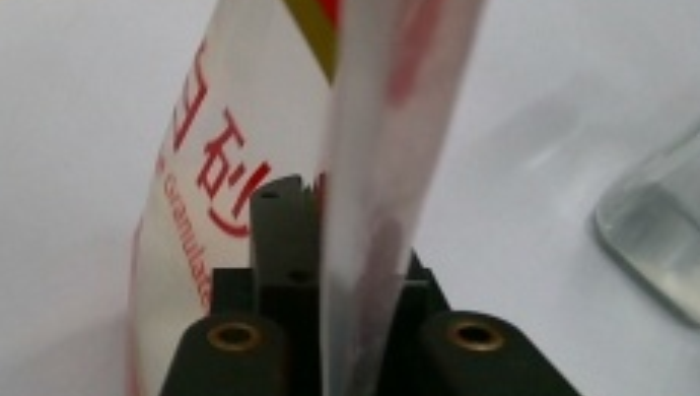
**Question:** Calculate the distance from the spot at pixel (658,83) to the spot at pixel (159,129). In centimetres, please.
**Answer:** 29 cm

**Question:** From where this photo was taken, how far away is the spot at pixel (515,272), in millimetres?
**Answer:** 286 mm

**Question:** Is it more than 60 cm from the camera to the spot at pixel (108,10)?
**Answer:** no

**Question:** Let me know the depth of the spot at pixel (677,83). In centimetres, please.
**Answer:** 41 cm

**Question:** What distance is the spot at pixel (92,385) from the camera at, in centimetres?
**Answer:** 19 cm

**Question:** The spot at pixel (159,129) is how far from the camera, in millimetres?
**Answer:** 252 mm

